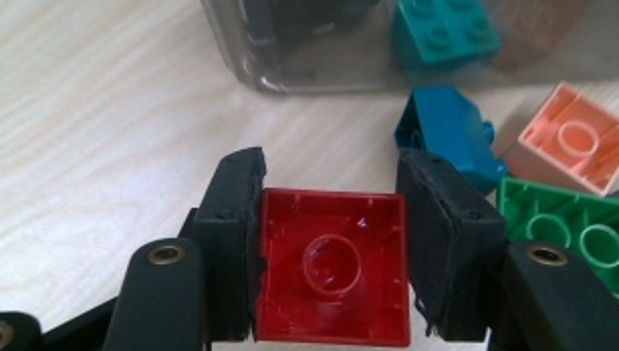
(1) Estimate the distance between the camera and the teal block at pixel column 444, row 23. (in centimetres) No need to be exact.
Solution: 14 cm.
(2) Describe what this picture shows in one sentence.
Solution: A black gripper holds a red toy brick with its hollow side showing, above a pale wood-look surface with blue, peach and green bricks and a clear container nearby.
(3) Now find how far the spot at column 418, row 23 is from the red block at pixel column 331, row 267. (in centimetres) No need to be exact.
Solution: 8 cm.
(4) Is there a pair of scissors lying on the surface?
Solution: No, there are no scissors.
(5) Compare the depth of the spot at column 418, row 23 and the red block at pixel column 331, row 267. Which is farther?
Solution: The spot at column 418, row 23.
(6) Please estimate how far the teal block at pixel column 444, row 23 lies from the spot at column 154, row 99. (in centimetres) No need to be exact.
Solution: 12 cm.
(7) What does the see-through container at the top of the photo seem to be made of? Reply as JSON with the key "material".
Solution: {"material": "plastic"}
